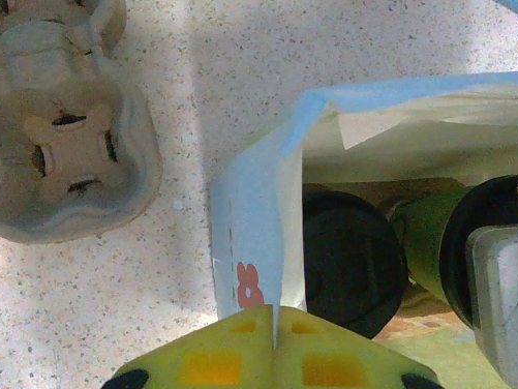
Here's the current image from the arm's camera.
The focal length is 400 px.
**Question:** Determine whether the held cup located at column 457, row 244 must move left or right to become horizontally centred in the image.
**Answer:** left

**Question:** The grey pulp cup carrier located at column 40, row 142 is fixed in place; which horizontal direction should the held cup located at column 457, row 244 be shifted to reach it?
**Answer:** left

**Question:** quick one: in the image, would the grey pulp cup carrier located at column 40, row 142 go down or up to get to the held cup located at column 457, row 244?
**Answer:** down

